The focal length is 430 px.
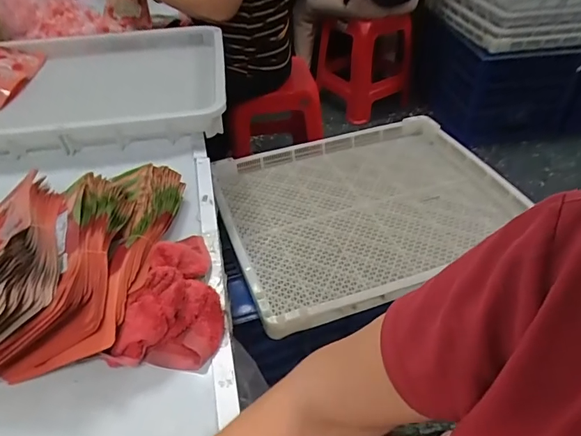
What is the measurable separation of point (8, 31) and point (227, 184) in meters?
0.719

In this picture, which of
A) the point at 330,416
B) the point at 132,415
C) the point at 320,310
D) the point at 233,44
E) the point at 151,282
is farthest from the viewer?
the point at 233,44

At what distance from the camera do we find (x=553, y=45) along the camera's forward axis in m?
1.744

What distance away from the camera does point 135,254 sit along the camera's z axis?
0.539 metres

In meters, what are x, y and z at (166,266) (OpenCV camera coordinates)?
(-0.152, 0.059, 0.527)

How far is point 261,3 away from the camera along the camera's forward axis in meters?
1.190

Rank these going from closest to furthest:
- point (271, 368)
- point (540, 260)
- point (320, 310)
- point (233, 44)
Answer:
1. point (540, 260)
2. point (320, 310)
3. point (271, 368)
4. point (233, 44)

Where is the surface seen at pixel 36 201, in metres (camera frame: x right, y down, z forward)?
(-0.348, -0.022, 0.589)

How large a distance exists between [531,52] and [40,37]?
1.755 meters

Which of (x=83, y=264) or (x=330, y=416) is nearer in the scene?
(x=330, y=416)

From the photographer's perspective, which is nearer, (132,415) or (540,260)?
(540,260)

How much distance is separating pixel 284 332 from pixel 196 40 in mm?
791

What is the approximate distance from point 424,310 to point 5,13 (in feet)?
4.286

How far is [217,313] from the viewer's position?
21.16 inches

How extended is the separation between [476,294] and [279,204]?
2.633ft

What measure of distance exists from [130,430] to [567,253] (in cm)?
44.9

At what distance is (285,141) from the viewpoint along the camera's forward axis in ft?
6.530

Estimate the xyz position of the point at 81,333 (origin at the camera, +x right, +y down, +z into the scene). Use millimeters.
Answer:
(-228, 127, 470)

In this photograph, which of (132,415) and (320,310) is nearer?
(132,415)

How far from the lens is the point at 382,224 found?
97.4 cm

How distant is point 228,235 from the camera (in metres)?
0.917

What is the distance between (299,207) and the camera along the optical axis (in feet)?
3.310

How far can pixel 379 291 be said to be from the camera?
0.801 m
